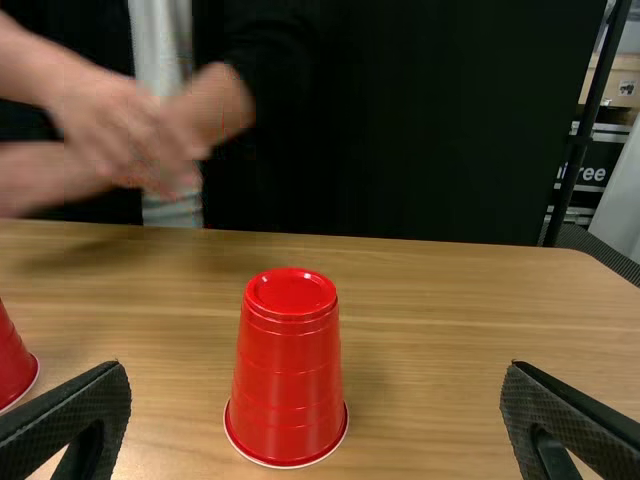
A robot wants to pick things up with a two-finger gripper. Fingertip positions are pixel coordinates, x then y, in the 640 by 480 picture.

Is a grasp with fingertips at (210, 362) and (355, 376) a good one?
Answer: No

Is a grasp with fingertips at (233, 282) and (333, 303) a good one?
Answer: No

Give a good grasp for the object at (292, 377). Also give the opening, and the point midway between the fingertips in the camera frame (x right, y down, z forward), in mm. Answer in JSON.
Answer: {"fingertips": [[223, 332], [354, 335]], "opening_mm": 89, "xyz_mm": [-16, 63, 265]}

